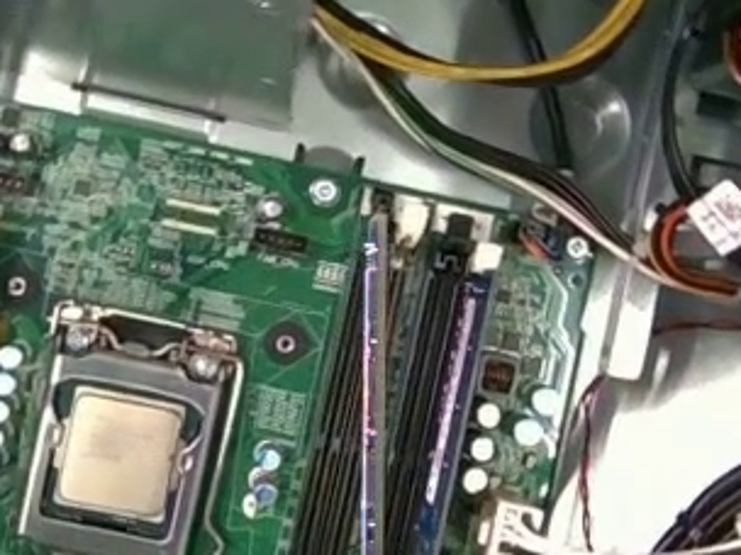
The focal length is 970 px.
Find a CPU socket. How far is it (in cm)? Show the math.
Location: (145, 390)
Opposite edges: (43, 426), (222, 461)
Apparent span = sqrt((222 - 43)**2 + (461 - 426)**2) = 182 px
Physical span ~ 4.9 cm
Depth = focal length * physical span / apparent span = 970 * 4.9 / 182 = 26.1 cm
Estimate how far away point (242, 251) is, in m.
0.268
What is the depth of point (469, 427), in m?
0.259
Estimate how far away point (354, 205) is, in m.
0.269
